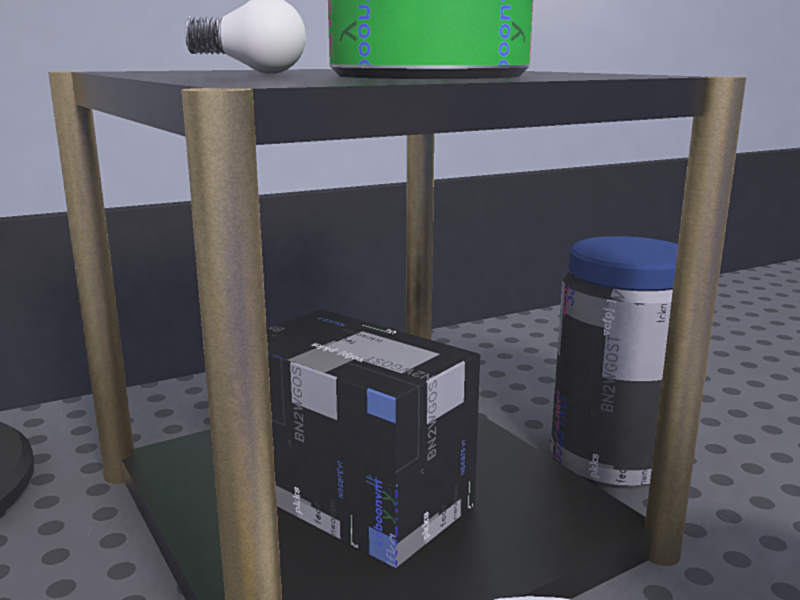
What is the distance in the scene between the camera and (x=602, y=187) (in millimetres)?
979

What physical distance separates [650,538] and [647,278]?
135 mm

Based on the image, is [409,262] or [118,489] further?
[409,262]

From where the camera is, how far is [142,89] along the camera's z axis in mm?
273

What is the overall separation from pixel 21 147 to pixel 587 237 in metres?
3.116

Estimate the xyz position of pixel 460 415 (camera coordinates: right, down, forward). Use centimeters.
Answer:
(3.0, 5.7, 37.6)

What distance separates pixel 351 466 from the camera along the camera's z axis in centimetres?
35.9

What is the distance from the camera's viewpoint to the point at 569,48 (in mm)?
2994

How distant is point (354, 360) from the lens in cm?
37.0

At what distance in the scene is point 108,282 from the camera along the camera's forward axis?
16.65 inches

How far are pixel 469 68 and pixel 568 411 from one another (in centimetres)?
23.9

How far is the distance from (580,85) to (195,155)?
14.7 cm

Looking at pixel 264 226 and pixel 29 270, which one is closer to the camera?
pixel 29 270

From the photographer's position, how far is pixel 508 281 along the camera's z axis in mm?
948

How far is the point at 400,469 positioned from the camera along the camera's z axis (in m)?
0.343

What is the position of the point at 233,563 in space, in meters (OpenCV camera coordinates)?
(-0.054, 0.085, 0.245)

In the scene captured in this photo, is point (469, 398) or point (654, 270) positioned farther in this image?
point (654, 270)

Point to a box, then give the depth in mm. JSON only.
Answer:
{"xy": [372, 431], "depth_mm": 344}
